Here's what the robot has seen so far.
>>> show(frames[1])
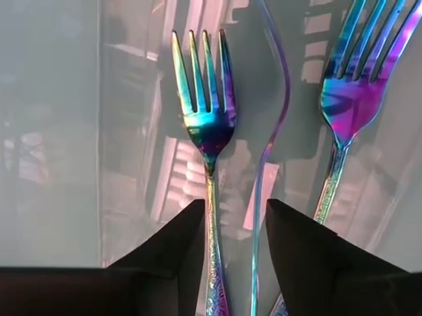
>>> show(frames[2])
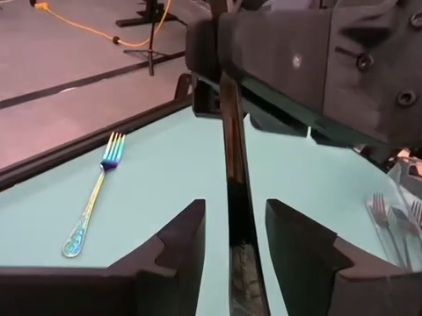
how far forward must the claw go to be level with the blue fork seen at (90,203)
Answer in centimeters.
~24.3cm
